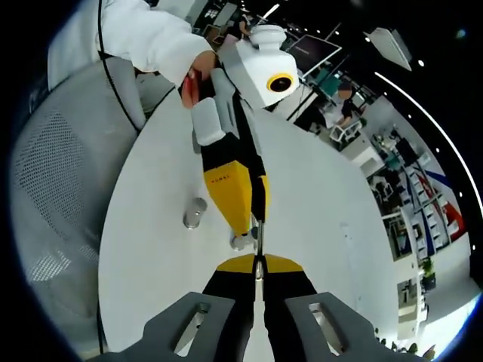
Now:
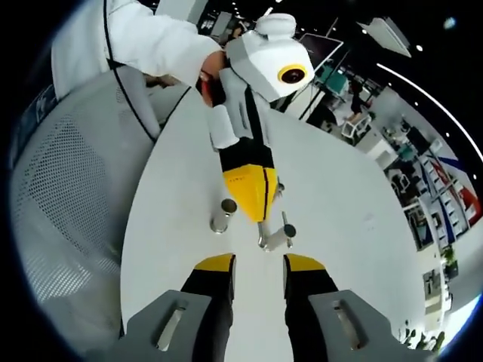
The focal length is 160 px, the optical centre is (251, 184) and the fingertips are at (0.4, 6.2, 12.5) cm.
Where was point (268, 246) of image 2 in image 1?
[237, 246]
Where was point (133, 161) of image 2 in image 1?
[116, 151]
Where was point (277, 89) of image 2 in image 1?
[264, 97]
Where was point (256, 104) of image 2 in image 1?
[243, 107]
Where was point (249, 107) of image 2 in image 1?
[236, 108]
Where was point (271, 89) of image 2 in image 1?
[258, 96]
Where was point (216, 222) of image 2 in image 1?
[188, 218]
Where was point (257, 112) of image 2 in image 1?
[244, 113]
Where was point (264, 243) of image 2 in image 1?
[235, 243]
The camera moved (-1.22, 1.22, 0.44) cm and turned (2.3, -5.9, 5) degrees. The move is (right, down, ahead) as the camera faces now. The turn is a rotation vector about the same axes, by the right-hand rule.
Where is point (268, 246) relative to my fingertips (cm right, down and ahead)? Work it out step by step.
Match in image 1: (237, 246)
Lens distortion: small
Without the rotation = (237, 246) rotated by (-2.3, 5.9, -5) degrees = (259, 254)
Disparity in x = 259 - 268 = -9 px, too small to triangulate
Depth ≈ 22.6 cm
Right of the camera ≈ 2.5 cm
Down from the camera ≈ 9.3 cm
Offset = (right, down, depth) - fingertips = (2.5, 9.3, 22.6) - (0.4, 6.2, 12.5) = (2.1, 3.1, 10.1) cm
Would closing now pinch that exact spot? no
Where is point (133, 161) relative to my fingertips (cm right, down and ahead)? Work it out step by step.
Match in image 1: (116, 151)
Lens distortion: too large to triangulate
Depth ≈ 23.3 cm
Right of the camera ≈ -21.7 cm
Down from the camera ≈ -4.2 cm
Offset = (right, down, depth) - fingertips = (-21.7, -4.2, 23.3) - (0.4, 6.2, 12.5) = (-22.1, -10.4, 10.8) cm
Would closing now pinch that exact spot? no
